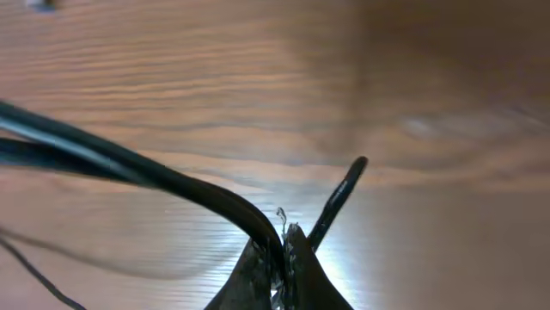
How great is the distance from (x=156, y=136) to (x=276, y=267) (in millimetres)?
190

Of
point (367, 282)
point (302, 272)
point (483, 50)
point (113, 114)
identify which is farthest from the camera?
point (113, 114)

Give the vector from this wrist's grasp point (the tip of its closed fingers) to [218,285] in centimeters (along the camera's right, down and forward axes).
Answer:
(-4.5, 7.6, 13.9)

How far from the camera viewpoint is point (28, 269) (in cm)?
27.4

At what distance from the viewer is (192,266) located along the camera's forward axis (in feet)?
0.777

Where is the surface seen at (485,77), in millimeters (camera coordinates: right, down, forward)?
(138, -50, 179)

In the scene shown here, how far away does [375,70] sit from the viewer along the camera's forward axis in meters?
0.192

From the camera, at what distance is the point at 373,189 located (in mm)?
201

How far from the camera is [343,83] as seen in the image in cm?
19.7

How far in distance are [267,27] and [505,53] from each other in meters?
0.157

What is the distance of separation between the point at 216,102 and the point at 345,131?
3.97 inches

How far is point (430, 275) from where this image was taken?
0.199 meters

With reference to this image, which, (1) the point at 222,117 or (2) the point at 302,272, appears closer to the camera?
(2) the point at 302,272

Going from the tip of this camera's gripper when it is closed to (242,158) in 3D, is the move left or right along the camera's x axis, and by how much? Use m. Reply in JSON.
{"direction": "left", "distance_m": 0.023}

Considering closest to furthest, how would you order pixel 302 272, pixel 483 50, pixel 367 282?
pixel 302 272 < pixel 483 50 < pixel 367 282

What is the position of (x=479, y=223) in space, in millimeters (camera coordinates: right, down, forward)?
(142, 48, 189)

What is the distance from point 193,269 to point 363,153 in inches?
6.65

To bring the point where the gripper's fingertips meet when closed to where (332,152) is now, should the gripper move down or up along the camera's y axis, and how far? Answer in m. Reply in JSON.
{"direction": "up", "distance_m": 0.035}

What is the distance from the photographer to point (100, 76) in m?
0.236

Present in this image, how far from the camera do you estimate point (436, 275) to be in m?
0.198

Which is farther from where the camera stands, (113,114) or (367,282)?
(113,114)

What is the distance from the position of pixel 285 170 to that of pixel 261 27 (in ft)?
0.350

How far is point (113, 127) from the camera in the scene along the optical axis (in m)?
0.238

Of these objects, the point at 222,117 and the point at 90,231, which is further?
the point at 90,231

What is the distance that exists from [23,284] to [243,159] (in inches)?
10.50

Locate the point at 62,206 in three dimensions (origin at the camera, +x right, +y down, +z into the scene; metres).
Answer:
(-0.196, 0.049, 0.258)

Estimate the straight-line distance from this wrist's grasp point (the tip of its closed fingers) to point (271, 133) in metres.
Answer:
0.127
